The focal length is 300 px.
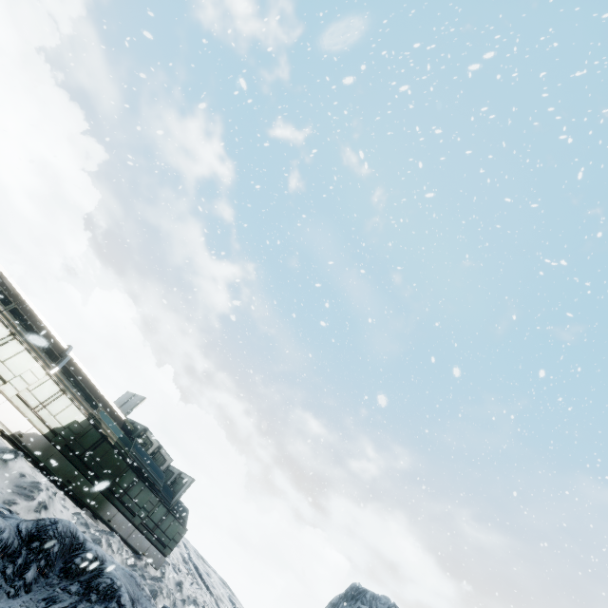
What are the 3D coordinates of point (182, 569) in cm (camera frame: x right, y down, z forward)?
(-1214, 2661, 3047)

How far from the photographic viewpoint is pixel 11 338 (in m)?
14.5

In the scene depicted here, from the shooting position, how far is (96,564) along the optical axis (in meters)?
4.41

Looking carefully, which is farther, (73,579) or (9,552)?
(73,579)

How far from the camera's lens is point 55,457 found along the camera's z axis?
51.4ft

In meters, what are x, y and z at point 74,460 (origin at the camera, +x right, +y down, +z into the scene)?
(-12.30, 8.38, 16.30)

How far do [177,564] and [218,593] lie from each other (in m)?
13.9

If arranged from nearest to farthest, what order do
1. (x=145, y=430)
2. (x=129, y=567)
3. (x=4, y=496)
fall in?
(x=4, y=496) < (x=129, y=567) < (x=145, y=430)

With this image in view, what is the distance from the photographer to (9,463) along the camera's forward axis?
37.2 ft

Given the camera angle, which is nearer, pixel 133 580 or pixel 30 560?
pixel 30 560

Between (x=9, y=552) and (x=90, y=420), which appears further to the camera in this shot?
(x=90, y=420)

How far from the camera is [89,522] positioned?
15820mm

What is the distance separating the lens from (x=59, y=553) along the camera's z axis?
4.09m

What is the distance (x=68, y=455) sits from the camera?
1611cm

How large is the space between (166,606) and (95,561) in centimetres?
1740

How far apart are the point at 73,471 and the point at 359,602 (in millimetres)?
30256

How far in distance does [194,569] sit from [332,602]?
16936 mm

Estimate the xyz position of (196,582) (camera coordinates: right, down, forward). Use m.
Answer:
(-10.95, 28.30, 30.86)

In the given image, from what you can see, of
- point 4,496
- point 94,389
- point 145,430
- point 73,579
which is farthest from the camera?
point 145,430

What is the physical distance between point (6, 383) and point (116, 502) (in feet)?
29.9

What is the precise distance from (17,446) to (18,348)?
4718 millimetres

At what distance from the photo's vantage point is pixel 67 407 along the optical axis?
16.1 m

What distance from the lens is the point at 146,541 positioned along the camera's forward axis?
62.6 ft
